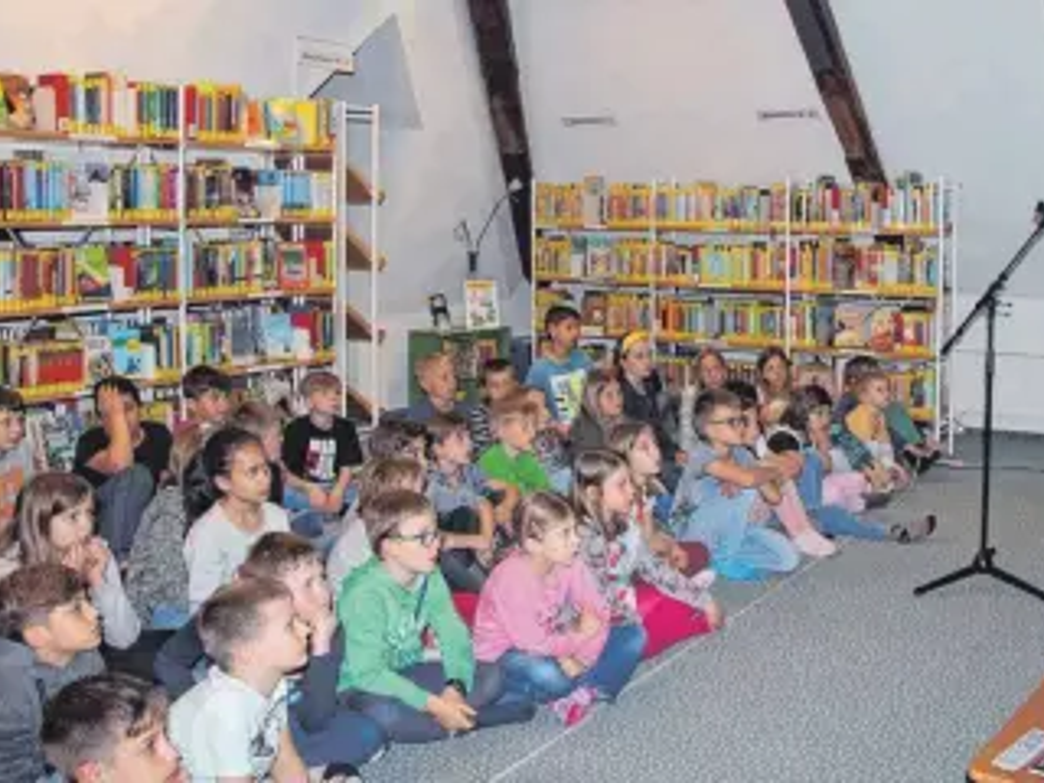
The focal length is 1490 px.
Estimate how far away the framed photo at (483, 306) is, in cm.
1041.8
